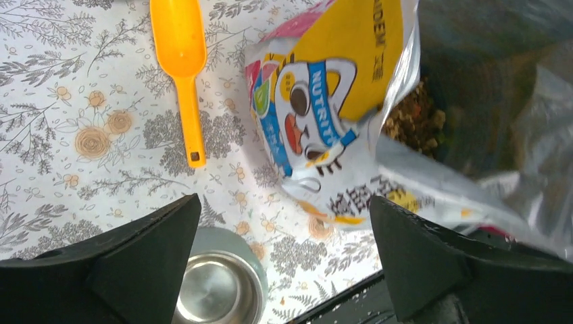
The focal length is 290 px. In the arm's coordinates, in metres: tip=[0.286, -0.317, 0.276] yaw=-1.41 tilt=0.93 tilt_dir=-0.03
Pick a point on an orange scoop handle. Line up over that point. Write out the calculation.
Orange scoop handle: at (186, 84)
Going straight down, the gripper lands at: (237, 183)
Error right in the image ≈ -0.067 m
Error up in the image ≈ 0.121 m
Image right, in the arm's axes = (cos(yaw), sin(yaw)) = (cos(-1.41), sin(-1.41)) = (0.160, -0.987)
Image up, in the arm's axes = (-sin(yaw), cos(yaw)) = (0.987, 0.160)
Move = error right × image right + error up × image up = -0.067 × (0.160, -0.987) + 0.121 × (0.987, 0.160) = (0.109, 0.085) m
Goal = tip + move = (0.286, -0.317) + (0.109, 0.085) = (0.395, -0.232) m
Distance to move = √(0.109² + 0.085²) = 0.138 m
Already lined up (within 0.02 m)? 0.138 ≥ 0.02, so no
